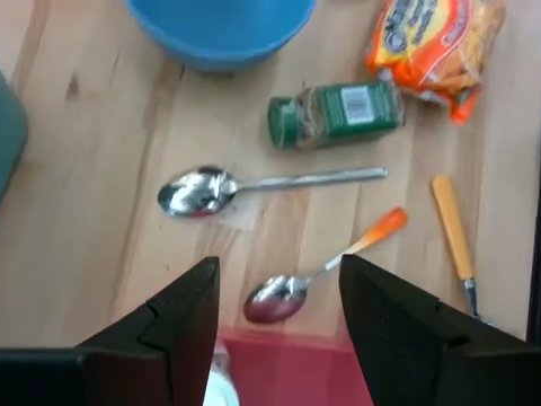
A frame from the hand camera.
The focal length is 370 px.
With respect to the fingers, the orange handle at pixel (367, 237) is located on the right.
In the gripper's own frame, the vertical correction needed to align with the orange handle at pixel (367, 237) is 7.8 cm down.
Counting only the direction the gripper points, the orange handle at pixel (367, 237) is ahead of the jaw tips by 19.3 cm.
